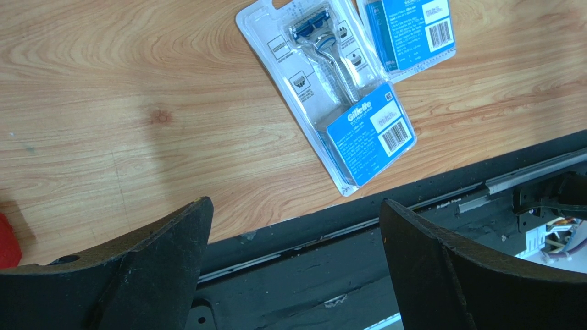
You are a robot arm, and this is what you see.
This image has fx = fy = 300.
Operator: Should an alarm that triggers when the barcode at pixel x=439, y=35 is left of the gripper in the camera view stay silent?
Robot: yes
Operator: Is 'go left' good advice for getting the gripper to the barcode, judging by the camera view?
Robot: no
